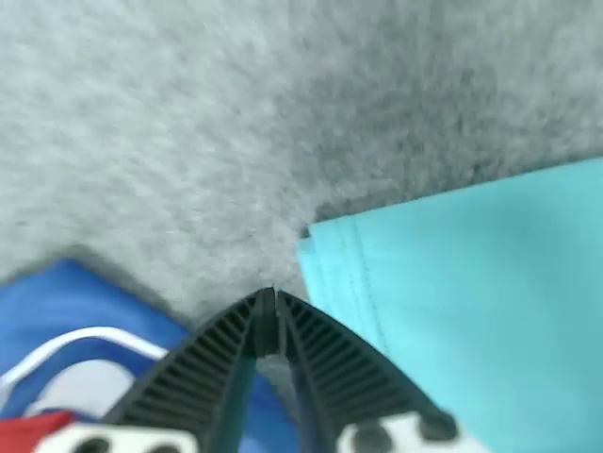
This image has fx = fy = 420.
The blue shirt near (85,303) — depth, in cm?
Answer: 18.9
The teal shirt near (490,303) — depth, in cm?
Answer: 17.7
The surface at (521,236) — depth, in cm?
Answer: 17.1
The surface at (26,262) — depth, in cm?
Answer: 21.2
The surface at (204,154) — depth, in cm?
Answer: 18.8
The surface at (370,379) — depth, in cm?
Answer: 9.0
